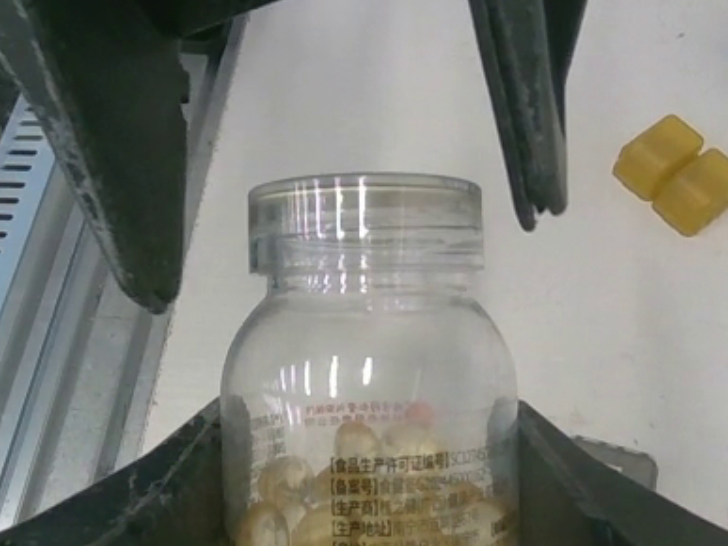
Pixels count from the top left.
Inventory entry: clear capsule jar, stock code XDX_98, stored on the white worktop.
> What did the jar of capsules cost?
I can't tell its price from the photo.
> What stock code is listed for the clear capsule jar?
XDX_98
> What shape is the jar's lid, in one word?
Round
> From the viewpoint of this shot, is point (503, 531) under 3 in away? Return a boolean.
false
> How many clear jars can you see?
There is one clear jar.
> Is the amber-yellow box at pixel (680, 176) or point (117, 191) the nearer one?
point (117, 191)
